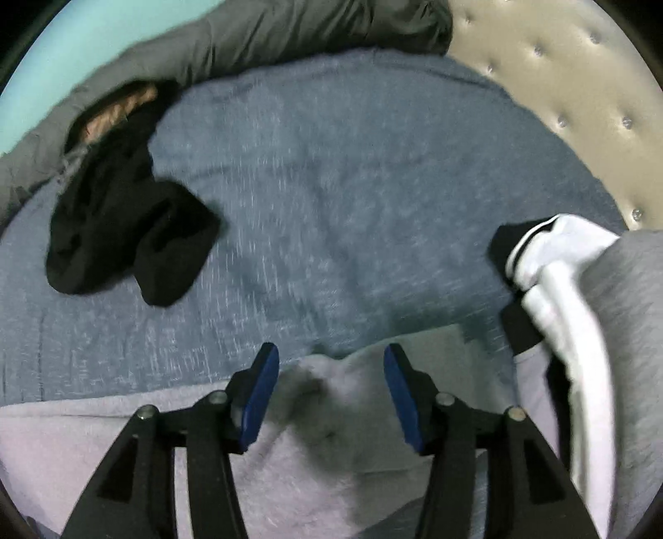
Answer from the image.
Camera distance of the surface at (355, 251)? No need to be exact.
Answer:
Around 200 mm
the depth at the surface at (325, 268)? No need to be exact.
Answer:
Around 195 mm
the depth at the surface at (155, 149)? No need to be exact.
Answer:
Around 302 mm
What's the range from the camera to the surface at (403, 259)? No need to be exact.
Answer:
Around 194 mm
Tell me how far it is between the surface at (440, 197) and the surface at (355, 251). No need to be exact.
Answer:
Around 102 mm
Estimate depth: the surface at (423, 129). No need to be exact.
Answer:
Around 260 mm
